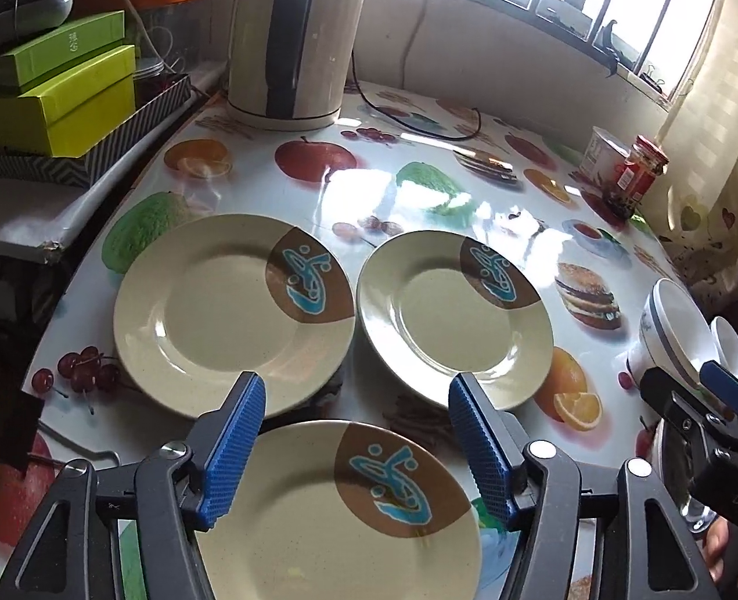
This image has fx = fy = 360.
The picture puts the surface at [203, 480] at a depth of 6.5 cm.
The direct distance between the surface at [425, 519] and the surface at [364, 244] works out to 20.2 cm.
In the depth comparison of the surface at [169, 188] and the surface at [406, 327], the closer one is the surface at [406, 327].
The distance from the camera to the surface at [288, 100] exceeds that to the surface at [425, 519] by 17.3 cm.
